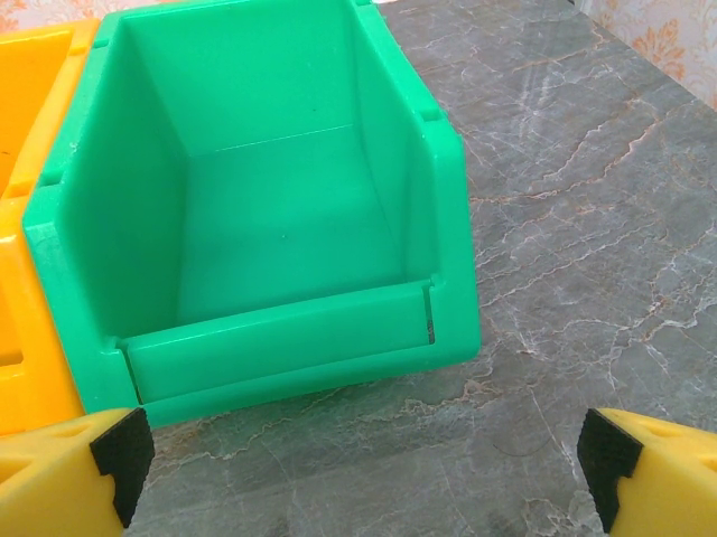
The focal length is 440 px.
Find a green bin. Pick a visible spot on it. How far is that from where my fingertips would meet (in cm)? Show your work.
Where the fingertips would meet: at (364, 429), depth ≈ 9.3 cm
Green bin: at (279, 337), depth ≈ 13.1 cm
Ahead = object depth - fingertip depth = 13.1 - 9.3 = 3.8 cm
Right of the fingertips ≈ -2.5 cm
Down from the fingertips ≈ -1.3 cm
Total distance = sqrt(ahead^2 + right^2 + down^2) = sqrt(3.8^2 + (-2.5)^2 + (-1.3)^2) = 4.7 cm
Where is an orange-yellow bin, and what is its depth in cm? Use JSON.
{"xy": [10, 269], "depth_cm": 11.7}
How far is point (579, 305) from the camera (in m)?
0.180
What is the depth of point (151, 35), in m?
0.202
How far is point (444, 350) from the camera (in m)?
0.137
